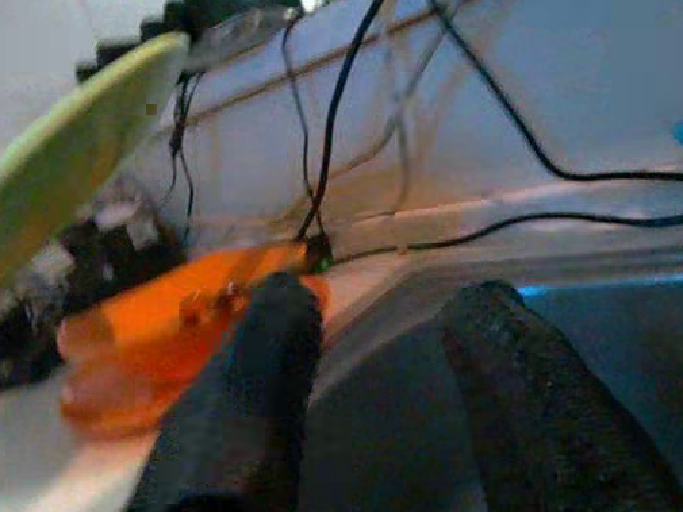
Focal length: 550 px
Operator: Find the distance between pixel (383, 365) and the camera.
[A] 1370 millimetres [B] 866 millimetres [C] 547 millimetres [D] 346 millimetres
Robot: D
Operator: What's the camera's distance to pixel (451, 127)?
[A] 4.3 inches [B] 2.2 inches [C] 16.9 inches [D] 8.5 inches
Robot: C
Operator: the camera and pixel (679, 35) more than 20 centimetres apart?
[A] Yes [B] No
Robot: A
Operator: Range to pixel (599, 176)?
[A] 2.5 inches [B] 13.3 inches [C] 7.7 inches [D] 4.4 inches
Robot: B
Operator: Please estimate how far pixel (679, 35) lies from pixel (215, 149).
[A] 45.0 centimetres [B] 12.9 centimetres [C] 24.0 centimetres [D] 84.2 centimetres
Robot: A
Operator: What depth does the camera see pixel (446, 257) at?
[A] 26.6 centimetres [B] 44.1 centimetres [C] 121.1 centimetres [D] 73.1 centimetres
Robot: B
